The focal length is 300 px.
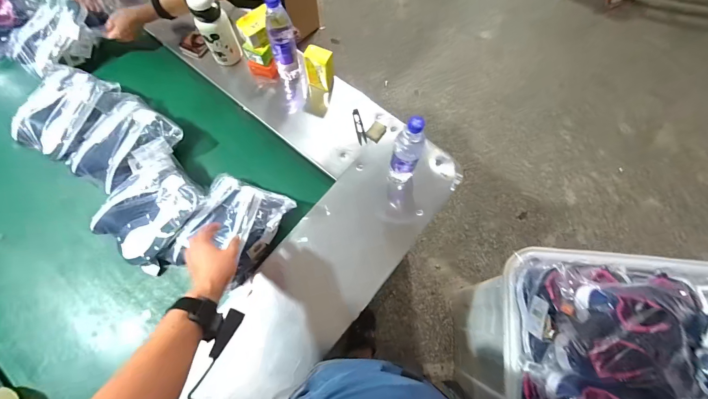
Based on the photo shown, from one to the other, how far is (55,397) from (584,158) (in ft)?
6.981

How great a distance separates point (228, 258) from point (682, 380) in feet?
2.686

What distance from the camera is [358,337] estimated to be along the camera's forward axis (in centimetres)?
123.2

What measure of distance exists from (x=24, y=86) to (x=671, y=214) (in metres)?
2.717

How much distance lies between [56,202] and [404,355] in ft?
4.125

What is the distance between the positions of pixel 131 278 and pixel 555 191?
1757 mm

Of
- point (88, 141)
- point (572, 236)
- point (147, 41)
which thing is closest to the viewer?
point (88, 141)

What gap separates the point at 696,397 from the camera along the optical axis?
53.9 centimetres

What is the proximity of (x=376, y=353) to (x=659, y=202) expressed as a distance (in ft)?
5.284

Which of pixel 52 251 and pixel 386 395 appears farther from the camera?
pixel 52 251

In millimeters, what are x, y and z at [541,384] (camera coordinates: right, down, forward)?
(372, 366, 601)

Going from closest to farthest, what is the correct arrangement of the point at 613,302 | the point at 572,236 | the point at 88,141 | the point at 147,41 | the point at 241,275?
1. the point at 613,302
2. the point at 241,275
3. the point at 88,141
4. the point at 147,41
5. the point at 572,236

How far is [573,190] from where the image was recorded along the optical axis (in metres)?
1.531

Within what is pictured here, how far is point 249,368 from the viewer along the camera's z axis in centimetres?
62.8

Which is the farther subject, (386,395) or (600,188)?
(600,188)

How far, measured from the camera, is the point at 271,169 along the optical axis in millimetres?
794

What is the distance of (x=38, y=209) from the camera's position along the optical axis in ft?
2.504

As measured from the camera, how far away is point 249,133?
0.829m

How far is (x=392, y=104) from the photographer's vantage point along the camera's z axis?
1.708 meters

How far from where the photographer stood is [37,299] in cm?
68.8

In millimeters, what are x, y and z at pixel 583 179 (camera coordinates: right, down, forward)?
(1166, -103, 1542)

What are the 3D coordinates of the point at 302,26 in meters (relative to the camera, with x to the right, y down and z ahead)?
(-0.290, -0.975, 1.713)
